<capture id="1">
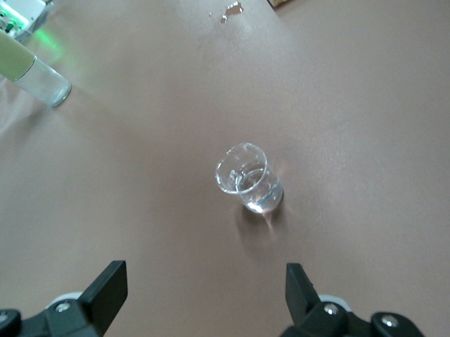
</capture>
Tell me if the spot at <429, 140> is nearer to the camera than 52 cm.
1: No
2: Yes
2
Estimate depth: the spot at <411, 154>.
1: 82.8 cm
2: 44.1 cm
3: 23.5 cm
3
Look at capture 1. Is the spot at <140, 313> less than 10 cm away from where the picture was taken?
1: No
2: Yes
1
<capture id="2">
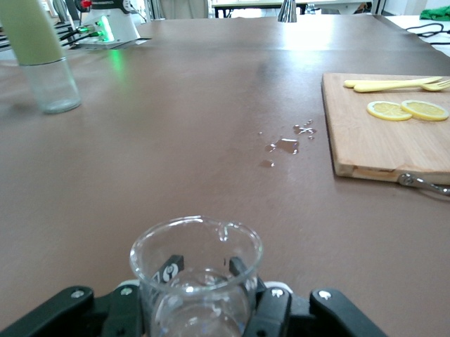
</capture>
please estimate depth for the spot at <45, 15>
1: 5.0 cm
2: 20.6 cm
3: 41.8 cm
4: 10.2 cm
3
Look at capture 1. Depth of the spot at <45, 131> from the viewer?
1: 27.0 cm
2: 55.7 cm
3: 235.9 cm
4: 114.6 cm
2
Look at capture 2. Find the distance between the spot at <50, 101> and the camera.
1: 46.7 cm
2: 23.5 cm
1
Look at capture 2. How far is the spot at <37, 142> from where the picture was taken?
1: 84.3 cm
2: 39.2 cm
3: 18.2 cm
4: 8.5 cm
2
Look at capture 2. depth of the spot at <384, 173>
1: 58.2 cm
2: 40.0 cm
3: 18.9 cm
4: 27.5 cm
4
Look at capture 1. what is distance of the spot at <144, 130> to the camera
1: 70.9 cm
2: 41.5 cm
2
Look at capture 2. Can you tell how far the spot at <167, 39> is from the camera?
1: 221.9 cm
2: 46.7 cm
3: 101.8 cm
3
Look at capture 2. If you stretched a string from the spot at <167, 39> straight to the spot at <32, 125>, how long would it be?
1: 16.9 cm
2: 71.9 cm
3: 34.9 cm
2
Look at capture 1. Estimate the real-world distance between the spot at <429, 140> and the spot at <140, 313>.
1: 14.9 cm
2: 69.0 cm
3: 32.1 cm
3
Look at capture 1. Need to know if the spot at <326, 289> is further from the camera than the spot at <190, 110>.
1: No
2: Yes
1
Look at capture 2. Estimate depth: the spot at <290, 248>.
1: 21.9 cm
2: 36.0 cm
1
